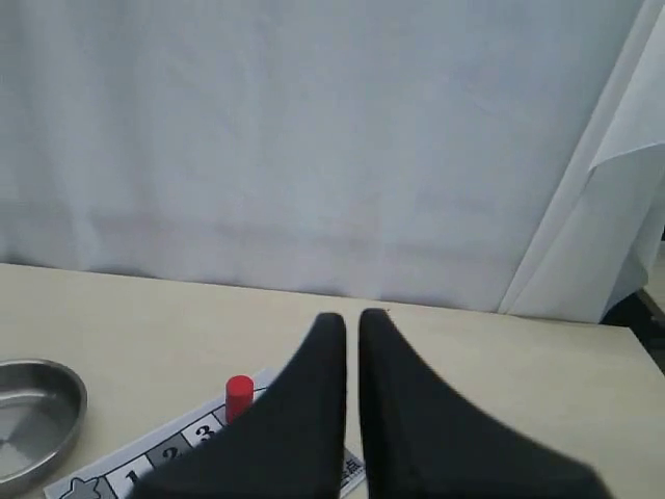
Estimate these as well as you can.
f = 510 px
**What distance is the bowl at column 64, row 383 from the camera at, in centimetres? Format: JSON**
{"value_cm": 65.0}

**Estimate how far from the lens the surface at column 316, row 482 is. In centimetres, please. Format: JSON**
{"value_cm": 5.3}

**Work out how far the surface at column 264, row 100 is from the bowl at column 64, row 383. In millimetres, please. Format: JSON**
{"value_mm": 458}

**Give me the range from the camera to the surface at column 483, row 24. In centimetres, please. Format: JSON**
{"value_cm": 68.0}

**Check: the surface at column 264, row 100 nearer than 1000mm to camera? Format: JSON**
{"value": true}

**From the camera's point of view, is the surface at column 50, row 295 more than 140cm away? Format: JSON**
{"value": false}

